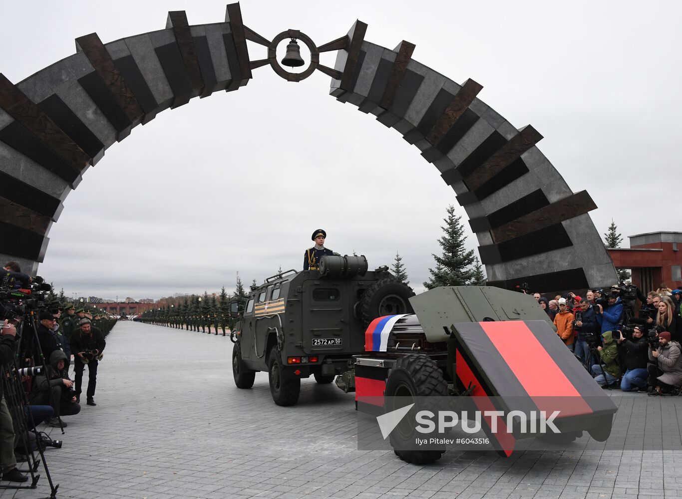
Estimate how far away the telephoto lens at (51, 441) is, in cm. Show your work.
Edges: (40, 438), (62, 445)
Real size ≈ 28.8 cm
Apparent size = √((62 − 40)² + (445 − 438)²) = 23 px
Focal length ≈ 600 px
Distance = focal length × real size / apparent size = 600 × 28.8 / 23 = 751.3 cm
